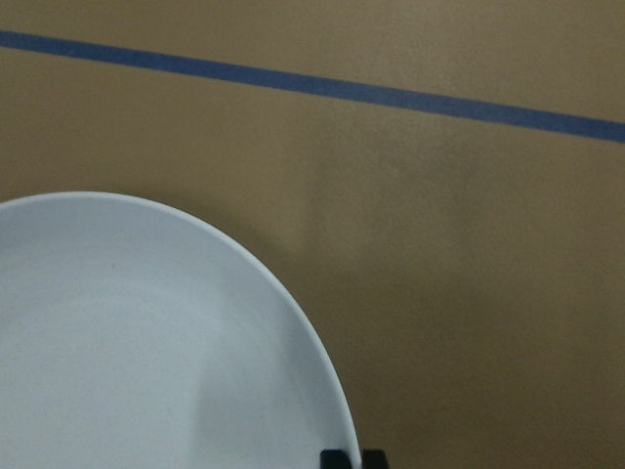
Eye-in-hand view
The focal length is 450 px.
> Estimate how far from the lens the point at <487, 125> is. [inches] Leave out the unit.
8.3
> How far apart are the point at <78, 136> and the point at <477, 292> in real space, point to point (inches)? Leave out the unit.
7.9
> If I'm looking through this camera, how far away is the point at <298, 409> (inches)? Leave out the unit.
6.8
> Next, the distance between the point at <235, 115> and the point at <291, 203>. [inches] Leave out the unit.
2.1
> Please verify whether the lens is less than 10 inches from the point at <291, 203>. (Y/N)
Y
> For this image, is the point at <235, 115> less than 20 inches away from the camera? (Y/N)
Y
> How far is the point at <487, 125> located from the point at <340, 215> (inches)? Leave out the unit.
3.2
